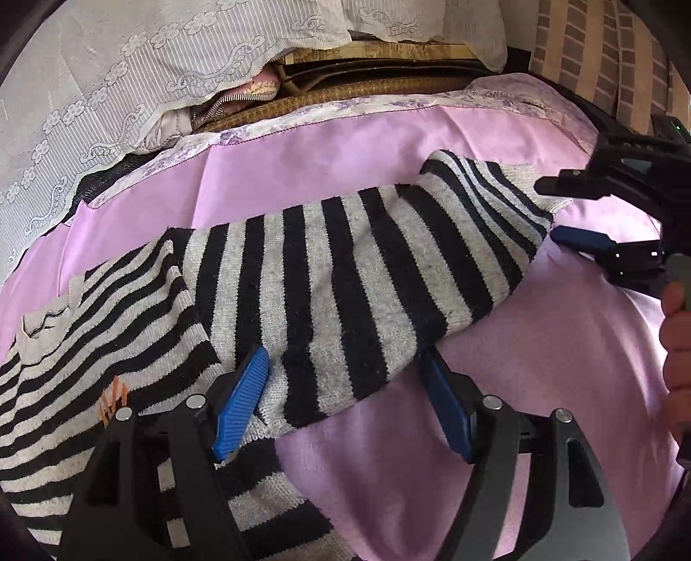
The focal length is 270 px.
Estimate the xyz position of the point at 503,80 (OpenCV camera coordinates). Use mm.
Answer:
(318, -401, 337)

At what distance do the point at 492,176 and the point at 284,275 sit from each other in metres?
0.188

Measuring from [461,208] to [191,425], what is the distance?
0.159 m

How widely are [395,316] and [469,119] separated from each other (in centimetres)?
26.4

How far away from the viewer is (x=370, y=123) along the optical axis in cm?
23.2

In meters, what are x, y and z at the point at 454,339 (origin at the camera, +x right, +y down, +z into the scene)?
(0.051, 0.026, 0.114)

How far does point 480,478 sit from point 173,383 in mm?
132

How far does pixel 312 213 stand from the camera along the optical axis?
17.9 cm

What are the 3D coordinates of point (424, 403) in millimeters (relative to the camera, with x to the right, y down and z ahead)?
(33, 49, 97)

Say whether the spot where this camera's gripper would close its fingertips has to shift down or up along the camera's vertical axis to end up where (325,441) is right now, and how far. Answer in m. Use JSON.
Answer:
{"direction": "down", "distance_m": 0.028}

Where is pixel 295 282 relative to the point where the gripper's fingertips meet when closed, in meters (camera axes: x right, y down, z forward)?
(-0.025, -0.035, 0.008)

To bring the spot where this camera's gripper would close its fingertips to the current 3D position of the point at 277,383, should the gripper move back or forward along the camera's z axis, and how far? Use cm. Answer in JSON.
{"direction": "back", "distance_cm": 3.0}

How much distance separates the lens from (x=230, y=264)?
15.4 cm

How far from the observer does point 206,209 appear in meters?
0.190

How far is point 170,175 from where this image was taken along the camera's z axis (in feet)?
0.761

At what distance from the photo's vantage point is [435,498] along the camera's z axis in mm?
71

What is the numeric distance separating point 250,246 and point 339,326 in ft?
0.299

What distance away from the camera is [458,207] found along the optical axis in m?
0.137

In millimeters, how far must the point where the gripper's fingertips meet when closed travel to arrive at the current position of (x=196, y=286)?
93

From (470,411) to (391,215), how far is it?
116 mm

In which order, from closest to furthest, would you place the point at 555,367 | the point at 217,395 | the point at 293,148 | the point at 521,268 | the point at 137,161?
the point at 217,395 → the point at 555,367 → the point at 521,268 → the point at 293,148 → the point at 137,161

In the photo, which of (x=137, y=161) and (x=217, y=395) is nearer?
(x=217, y=395)

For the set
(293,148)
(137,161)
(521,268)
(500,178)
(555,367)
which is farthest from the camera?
(137,161)

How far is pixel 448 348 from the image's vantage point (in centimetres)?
11.1

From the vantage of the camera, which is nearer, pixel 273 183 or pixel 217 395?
pixel 217 395

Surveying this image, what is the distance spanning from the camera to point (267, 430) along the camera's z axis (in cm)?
9.1

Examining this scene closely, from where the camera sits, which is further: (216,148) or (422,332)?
(216,148)
